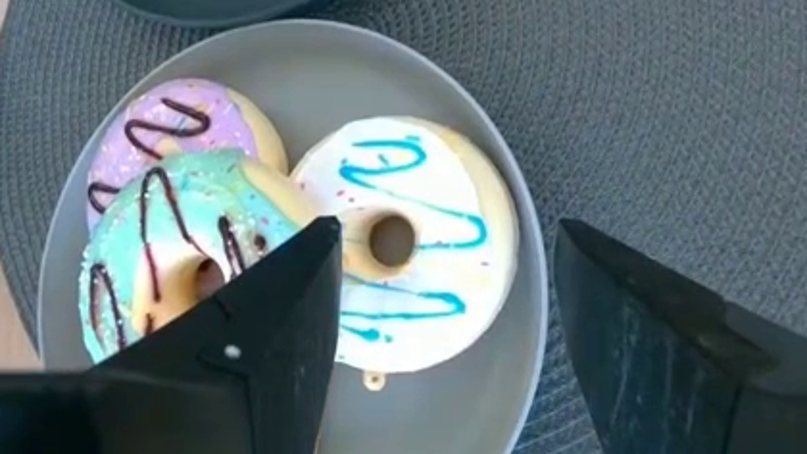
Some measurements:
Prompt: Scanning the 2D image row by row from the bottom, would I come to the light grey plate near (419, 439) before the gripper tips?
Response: Yes.

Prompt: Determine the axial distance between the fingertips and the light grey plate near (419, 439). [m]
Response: Roughly 0.069 metres.

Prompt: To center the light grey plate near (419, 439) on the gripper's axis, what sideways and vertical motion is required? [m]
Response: Left 0.002 metres; down 0.110 metres.

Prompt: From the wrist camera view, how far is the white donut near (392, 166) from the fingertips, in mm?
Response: Roughly 92 millimetres.

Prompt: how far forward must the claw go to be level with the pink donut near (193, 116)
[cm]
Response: Roughly 11.9 centimetres.

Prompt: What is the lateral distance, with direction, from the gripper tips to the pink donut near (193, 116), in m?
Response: Left 0.083 metres.

